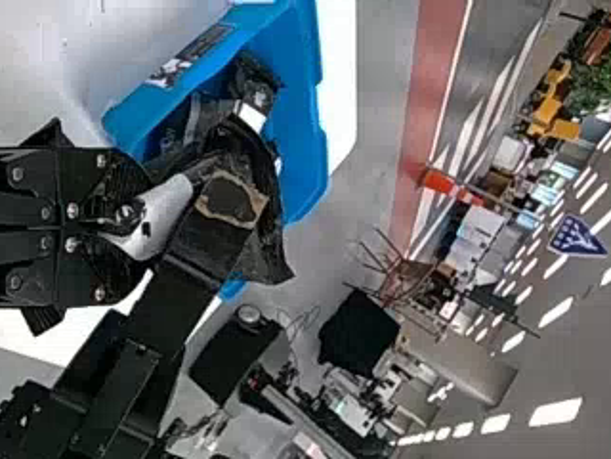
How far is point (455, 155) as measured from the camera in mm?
5758

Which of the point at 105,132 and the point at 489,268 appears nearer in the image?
the point at 105,132

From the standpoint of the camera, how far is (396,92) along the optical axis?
3.05 metres

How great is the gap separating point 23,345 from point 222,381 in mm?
2130

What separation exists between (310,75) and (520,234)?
30.628 ft

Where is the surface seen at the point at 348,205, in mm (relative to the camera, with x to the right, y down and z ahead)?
(350, -199, 3460)

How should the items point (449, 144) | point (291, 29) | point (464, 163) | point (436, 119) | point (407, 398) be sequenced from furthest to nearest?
1. point (407, 398)
2. point (464, 163)
3. point (449, 144)
4. point (436, 119)
5. point (291, 29)

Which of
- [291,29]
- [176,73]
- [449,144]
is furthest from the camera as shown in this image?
[449,144]

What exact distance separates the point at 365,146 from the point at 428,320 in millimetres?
5652

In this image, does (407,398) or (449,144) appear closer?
(449,144)

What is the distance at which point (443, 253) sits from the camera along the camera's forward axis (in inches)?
334.86

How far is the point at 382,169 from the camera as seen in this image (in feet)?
12.06

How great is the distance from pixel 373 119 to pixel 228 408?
2.13m

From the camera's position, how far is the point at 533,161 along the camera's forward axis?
9124 mm

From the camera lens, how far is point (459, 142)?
5547 millimetres

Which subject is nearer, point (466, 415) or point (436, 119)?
point (436, 119)

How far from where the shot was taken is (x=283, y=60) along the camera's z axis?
0.44m

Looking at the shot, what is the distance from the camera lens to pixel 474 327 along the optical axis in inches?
320.21

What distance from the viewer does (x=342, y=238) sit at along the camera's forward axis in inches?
147.39

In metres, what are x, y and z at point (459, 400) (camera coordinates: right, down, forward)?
(2.673, 2.991, 7.358)

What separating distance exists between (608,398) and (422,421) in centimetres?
409.7

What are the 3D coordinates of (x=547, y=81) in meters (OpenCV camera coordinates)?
(4.940, -3.044, 8.699)

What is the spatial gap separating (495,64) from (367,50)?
3336 mm
